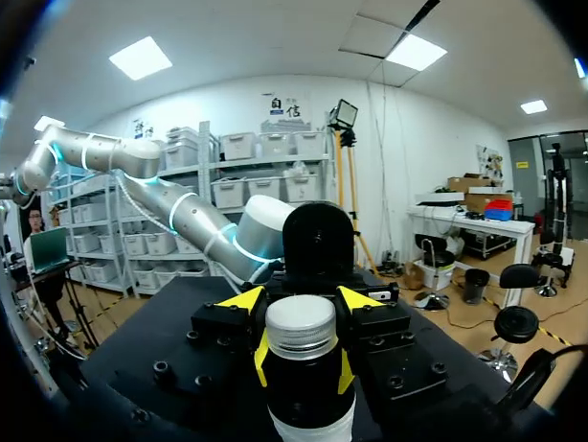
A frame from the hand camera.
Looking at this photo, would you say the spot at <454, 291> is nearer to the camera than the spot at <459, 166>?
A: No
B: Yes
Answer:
B
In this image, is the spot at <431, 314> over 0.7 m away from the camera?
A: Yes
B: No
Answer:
A
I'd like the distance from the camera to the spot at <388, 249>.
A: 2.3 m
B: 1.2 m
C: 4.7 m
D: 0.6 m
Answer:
A
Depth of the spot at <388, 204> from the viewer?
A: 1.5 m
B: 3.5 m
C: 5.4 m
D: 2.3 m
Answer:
D
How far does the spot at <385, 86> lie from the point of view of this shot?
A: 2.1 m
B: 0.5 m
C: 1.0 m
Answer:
A
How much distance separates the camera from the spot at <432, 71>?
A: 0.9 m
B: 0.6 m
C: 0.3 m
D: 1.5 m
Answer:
D
